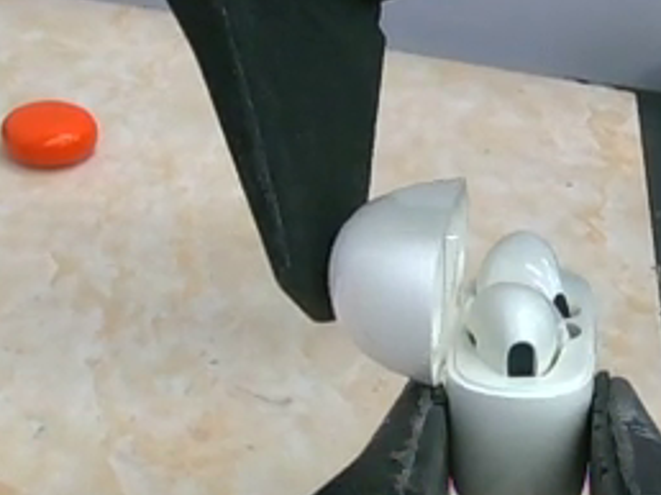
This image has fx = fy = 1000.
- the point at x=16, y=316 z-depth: 19 inches
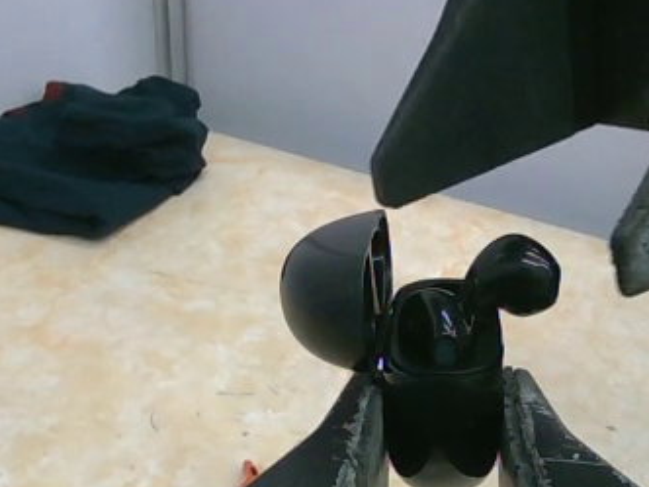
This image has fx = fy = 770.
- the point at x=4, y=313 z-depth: 23 inches
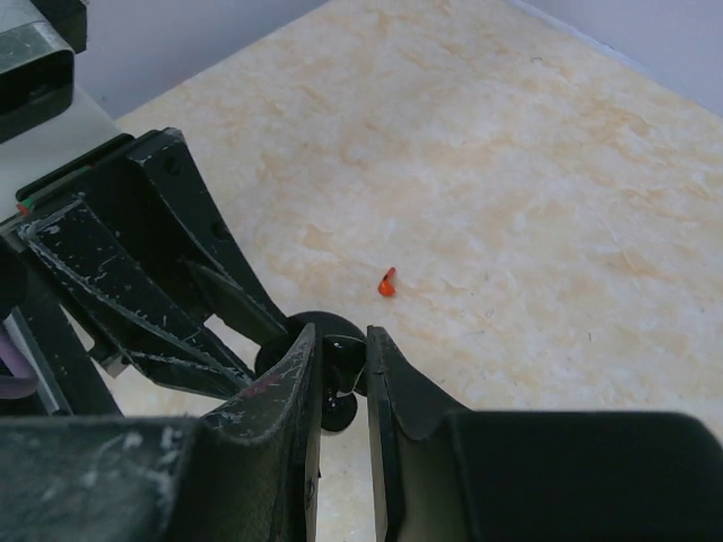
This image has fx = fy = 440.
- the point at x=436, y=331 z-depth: 16 inches
